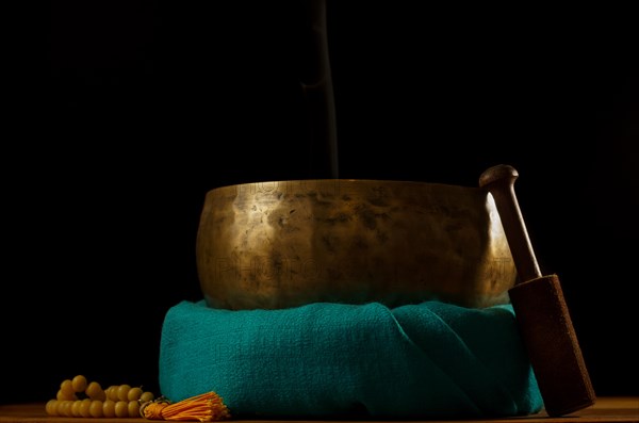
Estimate how far from the lens point [211, 72] is. I need it in inches. Roughly is fine. Answer: 59
Estimate how far from the lens the wooden mallet seen at [539, 309] is. I need it in inches. Roughly is fine. Answer: 43
Estimate how far from the lens the teal cloth seen at [350, 361] is. I need it in inches. Roughly is fine. Answer: 42
Estimate how far from the lens the mala bead strand seen at [97, 400] is. I need it in inches. Roughly is fine. Answer: 47
Estimate how far from the lens the singing bowl seen at [349, 243] is. I need it in inches. Roughly is fine. Answer: 44
